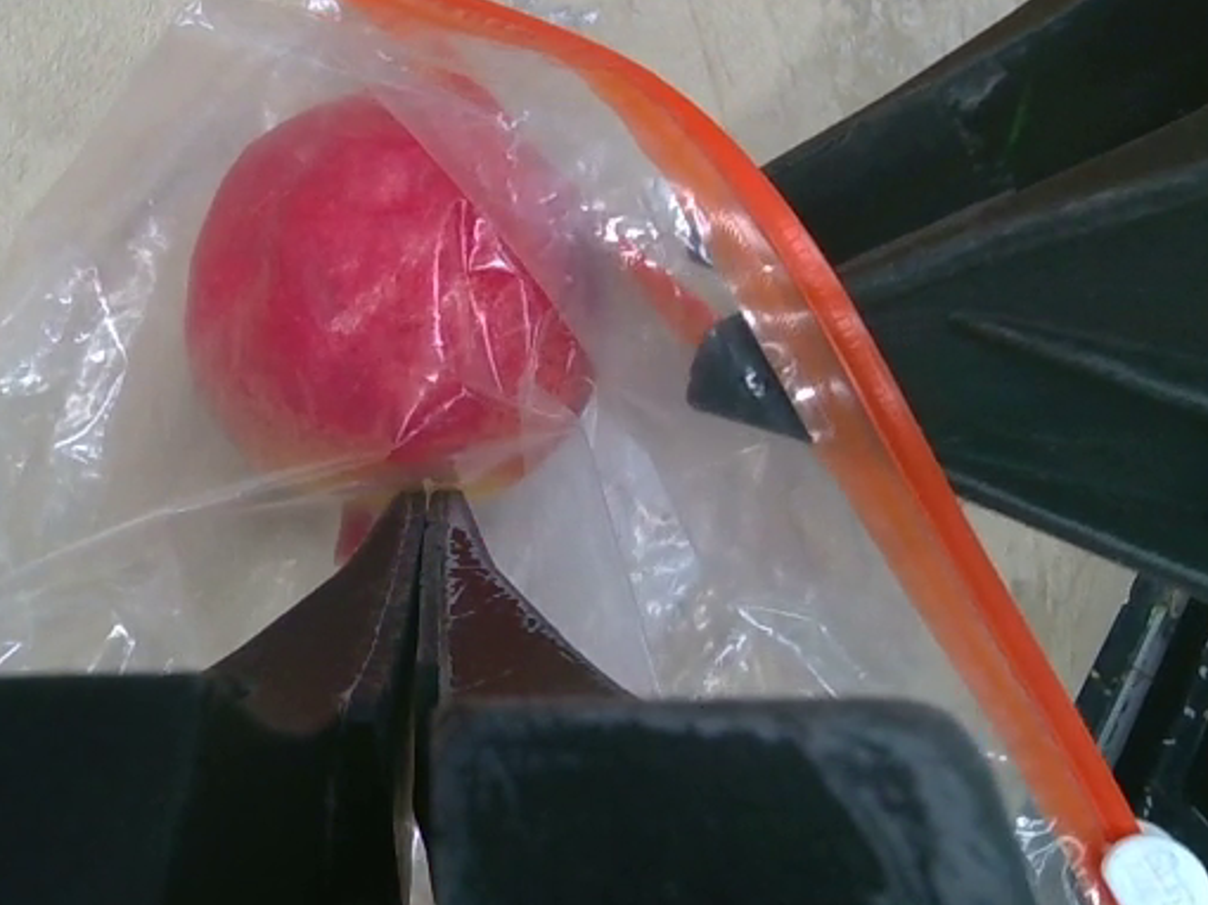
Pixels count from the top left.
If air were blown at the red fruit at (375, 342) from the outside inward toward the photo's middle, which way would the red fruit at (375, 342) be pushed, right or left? Right.
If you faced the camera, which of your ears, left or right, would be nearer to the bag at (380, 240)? Right.
